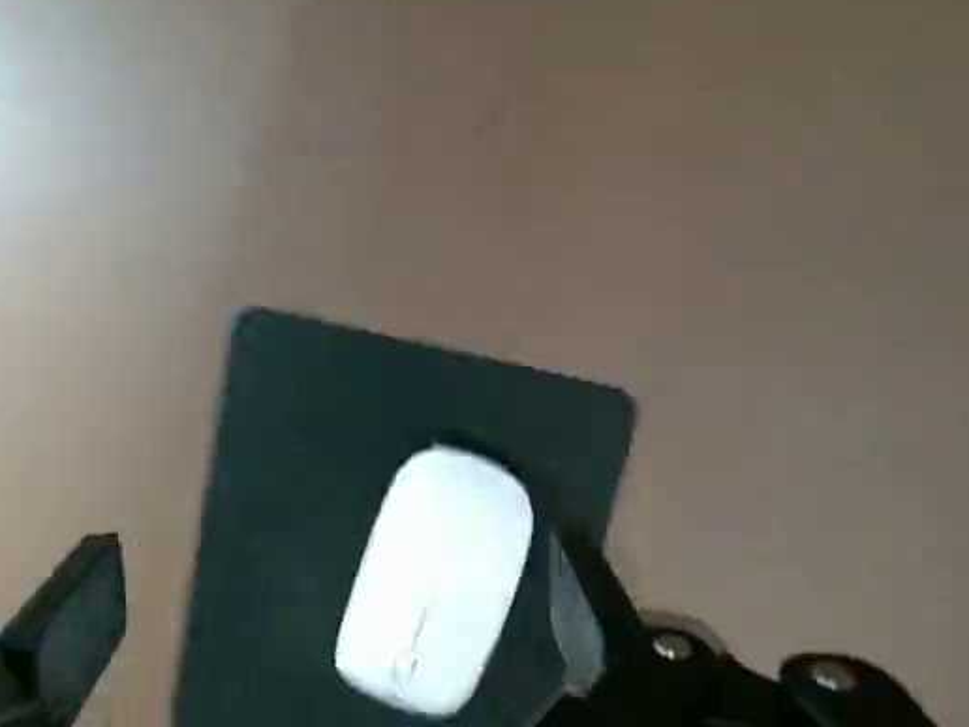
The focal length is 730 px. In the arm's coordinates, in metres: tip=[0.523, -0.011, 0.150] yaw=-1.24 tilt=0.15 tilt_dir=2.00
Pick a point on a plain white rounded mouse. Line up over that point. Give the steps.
Plain white rounded mouse: at (434, 583)
Spot straight below the gripper: (418, 367)
Offset right in the image ~ 0.011 m
Offset up in the image ~ -0.069 m
Image right, in the arm's axes = (cos(yaw), sin(yaw)) = (cos(-1.24), sin(-1.24)) = (0.325, -0.946)
Image up, in the arm's axes = (-sin(yaw), cos(yaw)) = (0.946, 0.325)
Move = offset right * image right + offset up * image up = 0.011 * (0.325, -0.946) + (-0.069) * (0.946, 0.325) = (-0.062, -0.033) m
Target = tip + move = (0.523, -0.011) + (-0.062, -0.033) = (0.461, -0.044) m
Length of the move = sqrt((-0.062)**2 + (-0.033)**2) = 0.070 m
Lined up before moving (within 0.02 m)? 0.070 >= 0.02, so no
